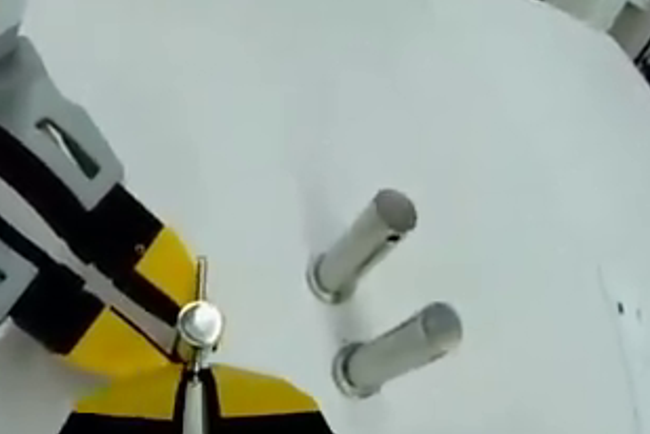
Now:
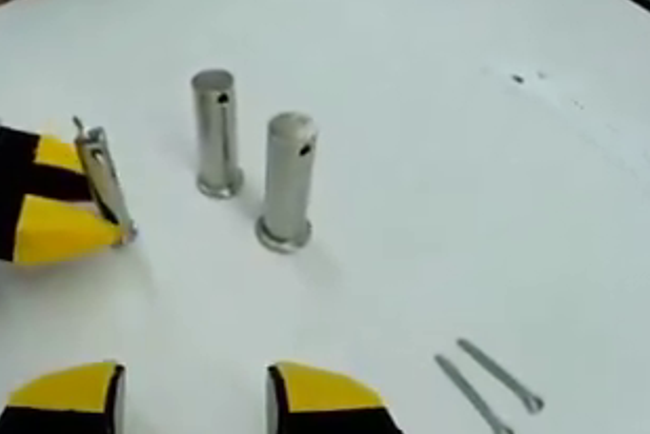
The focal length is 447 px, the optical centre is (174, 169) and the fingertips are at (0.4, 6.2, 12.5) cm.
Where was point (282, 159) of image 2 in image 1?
[407, 343]
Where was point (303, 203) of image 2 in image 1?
[392, 377]
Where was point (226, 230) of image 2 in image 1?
[310, 339]
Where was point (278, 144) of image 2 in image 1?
[415, 330]
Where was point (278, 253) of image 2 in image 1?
[341, 393]
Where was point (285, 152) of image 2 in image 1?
[414, 341]
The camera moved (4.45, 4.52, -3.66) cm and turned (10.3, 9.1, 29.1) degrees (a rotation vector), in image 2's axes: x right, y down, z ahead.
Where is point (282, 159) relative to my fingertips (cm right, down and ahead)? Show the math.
Same point in image 1: (407, 343)
Lens distortion: noticeable, but triangulation still works here
Without the rotation = (407, 343) rotated by (-10.3, -9.1, -29.1) degrees = (408, 300)
Shift in y = 300 - 159 = 141 px
Pixels from centre = 300 - 169 = 131 px
Depth = (focal length * move down - pixels from centre * move ahead) / shift = (447 * 4.52 - 131 * (-3.66)) / 141 = (2020.44 - (-479.46)) / 141 = 2499.9 / 141 = 17.7 cm
Right of the camera = (x - centre x) * depth / focal length = (282 - 174) * 17.7 / 447 = 4.3 cm
Down from the camera = (y - centre y) * depth / focal length = (159 - 169) * 17.7 / 447 = -0.4 cm
Offset = (right, down, depth) - fingertips = (4.3, -0.4, 17.7) - (0.4, 6.2, 12.5) = (3.9, -6.6, 5.2) cm
Would the fingertips close on that exact spot? no
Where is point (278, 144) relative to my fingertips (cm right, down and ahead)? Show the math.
Same point in image 1: (415, 330)
Lens distortion: noticeable, but triangulation still works here
Without the rotation = (415, 330) rotated by (-10.3, -9.1, -29.1) degrees = (407, 285)
Shift in y = 285 - 144 = 141 px
Pixels from centre = 285 - 169 = 116 px
Depth = (focal length * move down - pixels from centre * move ahead) / shift = (447 * 4.52 - 116 * (-3.66)) / 141 = (2020.44 - (-424.56)) / 141 = 2445 / 141 = 17.3 cm
Right of the camera = (x - centre x) * depth / focal length = (278 - 174) * 17.3 / 447 = 4.0 cm
Down from the camera = (y - centre y) * depth / focal length = (144 - 169) * 17.3 / 447 = -1.0 cm
Offset = (right, down, depth) - fingertips = (4.0, -1.0, 17.3) - (0.4, 6.2, 12.5) = (3.6, -7.2, 4.8) cm
Would the fingertips close on that exact spot? no
